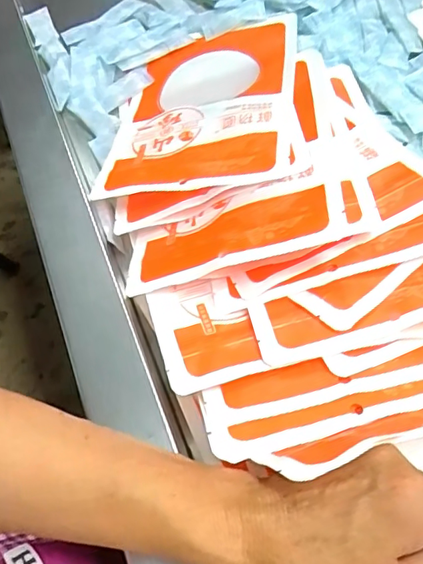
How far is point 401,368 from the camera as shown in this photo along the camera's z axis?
1.024 ft

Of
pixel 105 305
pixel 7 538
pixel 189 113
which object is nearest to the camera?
pixel 105 305

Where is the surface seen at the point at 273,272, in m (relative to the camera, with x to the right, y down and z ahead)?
(0.043, -0.007, 0.357)

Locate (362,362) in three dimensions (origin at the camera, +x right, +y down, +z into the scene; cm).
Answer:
(9.1, 4.8, 31.5)

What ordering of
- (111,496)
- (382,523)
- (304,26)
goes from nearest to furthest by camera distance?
1. (382,523)
2. (111,496)
3. (304,26)

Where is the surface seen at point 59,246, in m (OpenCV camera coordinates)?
(-0.113, -0.027, 0.374)

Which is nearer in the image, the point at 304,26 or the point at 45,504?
the point at 45,504

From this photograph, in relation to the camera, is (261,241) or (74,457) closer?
(74,457)

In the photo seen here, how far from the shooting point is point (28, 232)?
1.231 m

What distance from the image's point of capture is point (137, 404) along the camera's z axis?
36.5cm

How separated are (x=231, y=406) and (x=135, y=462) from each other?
6.9 cm

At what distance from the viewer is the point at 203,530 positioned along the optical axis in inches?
9.45

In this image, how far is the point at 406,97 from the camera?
462 millimetres

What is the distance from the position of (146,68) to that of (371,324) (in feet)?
1.184

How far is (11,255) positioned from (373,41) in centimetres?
100.0

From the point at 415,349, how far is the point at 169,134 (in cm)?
26.7

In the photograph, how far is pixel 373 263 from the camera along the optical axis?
339 mm

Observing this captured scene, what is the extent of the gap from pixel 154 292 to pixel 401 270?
0.556ft

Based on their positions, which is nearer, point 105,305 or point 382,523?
point 382,523

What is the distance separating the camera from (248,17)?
20.37 inches

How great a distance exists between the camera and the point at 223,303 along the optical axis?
0.357 meters

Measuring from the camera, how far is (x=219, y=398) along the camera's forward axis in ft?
1.019

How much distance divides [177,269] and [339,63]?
0.288m
